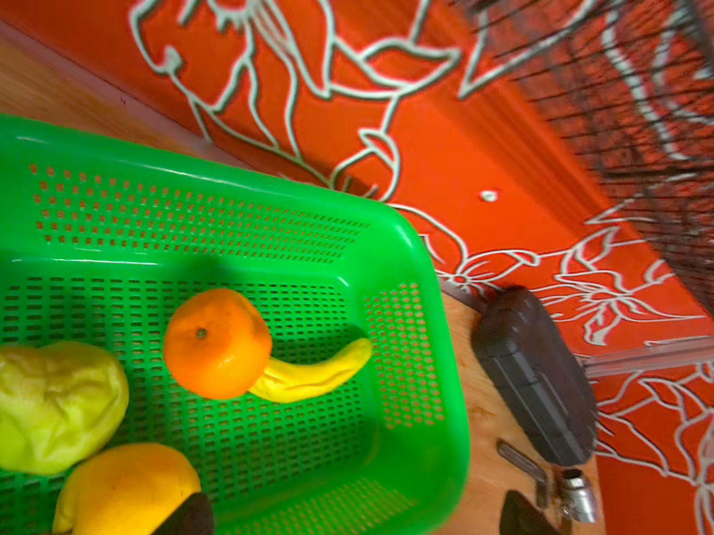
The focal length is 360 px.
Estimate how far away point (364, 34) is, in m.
0.277
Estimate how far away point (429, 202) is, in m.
0.427
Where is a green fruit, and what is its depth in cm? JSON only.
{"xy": [48, 405], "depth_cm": 17.7}
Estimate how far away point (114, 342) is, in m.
0.262
